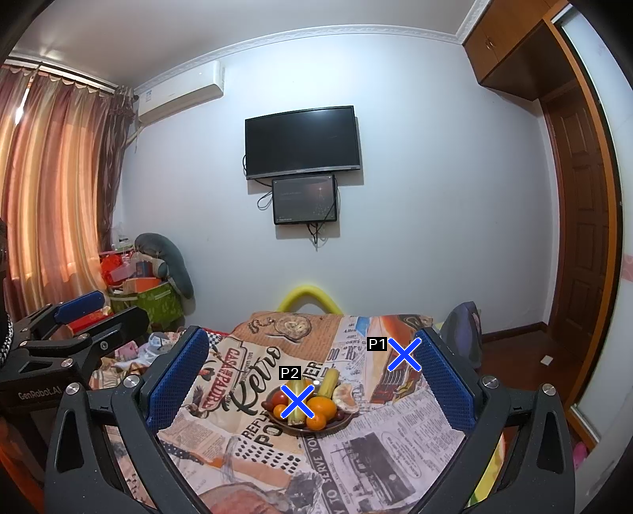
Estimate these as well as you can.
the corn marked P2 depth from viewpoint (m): 0.43
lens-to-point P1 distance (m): 0.63
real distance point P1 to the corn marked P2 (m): 0.36
